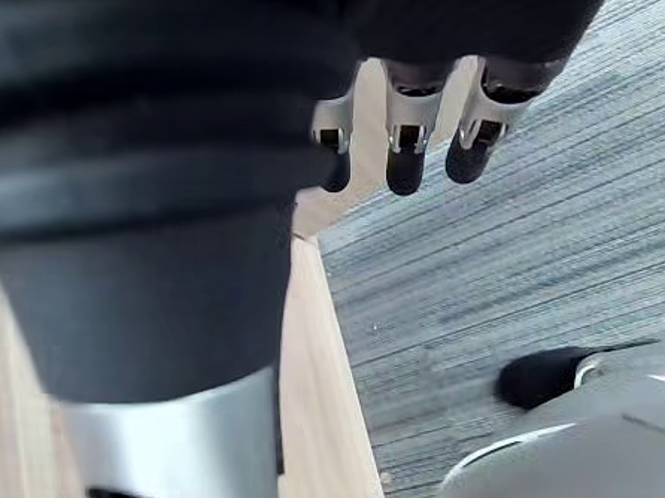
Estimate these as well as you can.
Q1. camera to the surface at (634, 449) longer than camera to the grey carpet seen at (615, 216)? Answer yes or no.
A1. No.

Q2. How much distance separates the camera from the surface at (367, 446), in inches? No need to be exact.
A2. I'd estimate 24 inches.

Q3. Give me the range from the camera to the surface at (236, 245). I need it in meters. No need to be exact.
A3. Estimated at 0.06 meters.

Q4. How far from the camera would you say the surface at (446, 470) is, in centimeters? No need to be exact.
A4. Its depth is about 57 centimeters.

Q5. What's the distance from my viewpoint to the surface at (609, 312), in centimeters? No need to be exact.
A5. Around 54 centimeters.

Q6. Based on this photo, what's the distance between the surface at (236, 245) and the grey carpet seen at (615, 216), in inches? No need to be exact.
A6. Just about 25 inches.

